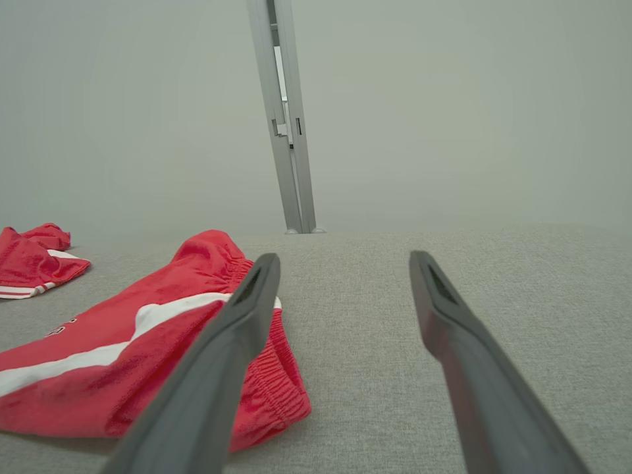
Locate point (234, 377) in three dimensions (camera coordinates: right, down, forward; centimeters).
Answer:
(-1.8, 3.1, 7.3)

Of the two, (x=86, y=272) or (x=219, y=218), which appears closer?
(x=86, y=272)

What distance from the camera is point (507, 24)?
57.5cm

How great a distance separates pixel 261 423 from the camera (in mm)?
193

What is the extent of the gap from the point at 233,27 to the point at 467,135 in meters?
0.523

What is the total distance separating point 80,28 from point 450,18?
0.745 meters

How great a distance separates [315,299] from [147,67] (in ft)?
2.163

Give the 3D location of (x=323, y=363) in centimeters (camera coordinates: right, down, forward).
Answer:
(0.6, 10.1, 26.1)

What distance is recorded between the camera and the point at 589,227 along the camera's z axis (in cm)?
45.2

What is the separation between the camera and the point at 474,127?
662 millimetres

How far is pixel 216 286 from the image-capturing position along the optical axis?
0.817 feet

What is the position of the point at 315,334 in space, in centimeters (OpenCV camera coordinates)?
(-0.1, 8.6, 28.7)

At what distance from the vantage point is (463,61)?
2.006 ft

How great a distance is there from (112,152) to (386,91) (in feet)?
2.131

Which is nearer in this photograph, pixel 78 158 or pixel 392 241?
pixel 392 241

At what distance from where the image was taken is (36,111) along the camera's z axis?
764mm

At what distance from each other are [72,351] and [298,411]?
0.603 feet

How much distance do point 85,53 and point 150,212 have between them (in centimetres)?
37.2

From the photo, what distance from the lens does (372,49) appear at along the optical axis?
0.624 metres

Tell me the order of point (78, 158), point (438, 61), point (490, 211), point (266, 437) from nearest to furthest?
point (266, 437) → point (438, 61) → point (490, 211) → point (78, 158)

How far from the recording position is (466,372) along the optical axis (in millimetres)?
67

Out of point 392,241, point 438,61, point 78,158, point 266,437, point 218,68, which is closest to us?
point 266,437

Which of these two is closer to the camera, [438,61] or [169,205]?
[438,61]
